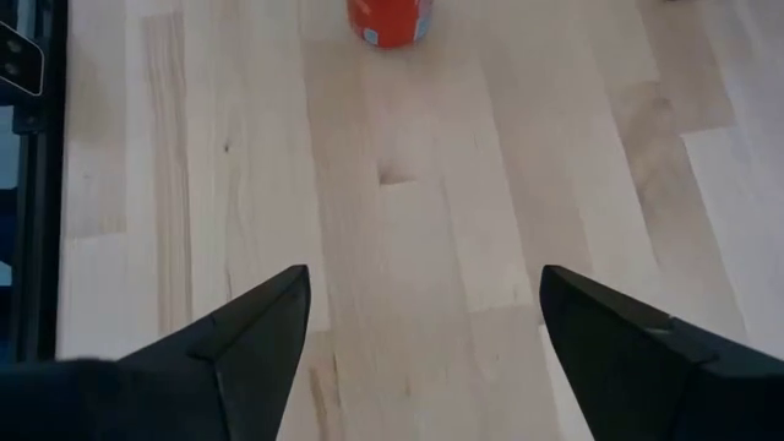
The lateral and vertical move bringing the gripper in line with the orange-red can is 1.2 cm left and 8.8 cm up.
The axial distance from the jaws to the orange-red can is 22.3 cm.
